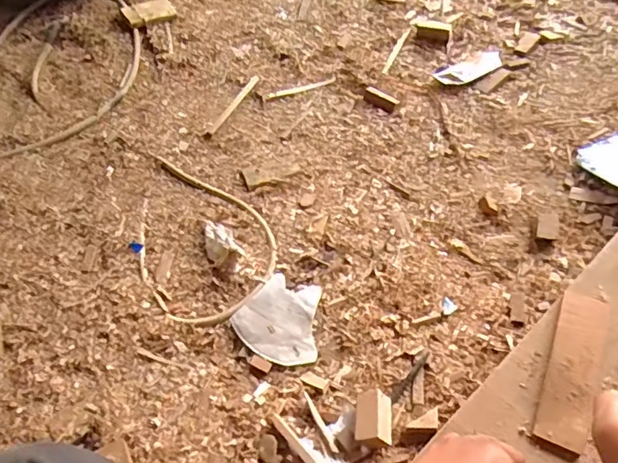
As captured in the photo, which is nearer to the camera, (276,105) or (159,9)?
(276,105)

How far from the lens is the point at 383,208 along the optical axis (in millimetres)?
796

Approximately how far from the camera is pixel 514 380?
1.907 feet

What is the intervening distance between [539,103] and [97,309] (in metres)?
0.80

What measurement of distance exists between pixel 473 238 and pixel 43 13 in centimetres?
101.2

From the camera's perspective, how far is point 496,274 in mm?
731

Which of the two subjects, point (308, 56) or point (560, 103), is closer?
point (560, 103)

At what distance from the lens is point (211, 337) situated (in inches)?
27.01

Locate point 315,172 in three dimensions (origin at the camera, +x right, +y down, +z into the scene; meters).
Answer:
(0.010, -0.095, 0.843)

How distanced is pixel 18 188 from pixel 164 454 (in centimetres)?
49.5

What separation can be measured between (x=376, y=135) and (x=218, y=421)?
0.52 metres

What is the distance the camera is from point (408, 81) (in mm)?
966

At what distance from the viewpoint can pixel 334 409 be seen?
63.1cm

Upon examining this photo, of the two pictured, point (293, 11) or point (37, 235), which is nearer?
point (37, 235)

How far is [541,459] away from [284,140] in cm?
59.8

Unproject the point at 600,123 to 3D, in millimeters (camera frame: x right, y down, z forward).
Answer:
(490, -182, 872)

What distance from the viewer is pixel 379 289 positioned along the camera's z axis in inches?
28.18

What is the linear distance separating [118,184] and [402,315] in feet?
1.61

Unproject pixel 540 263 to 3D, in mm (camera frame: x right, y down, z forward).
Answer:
(324, 45, 728)

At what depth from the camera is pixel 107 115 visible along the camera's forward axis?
3.047 feet

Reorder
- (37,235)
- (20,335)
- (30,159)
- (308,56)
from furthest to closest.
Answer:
(308,56) → (30,159) → (37,235) → (20,335)

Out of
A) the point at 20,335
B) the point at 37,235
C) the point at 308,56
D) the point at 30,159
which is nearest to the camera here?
the point at 20,335

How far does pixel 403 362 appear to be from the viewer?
0.65 m
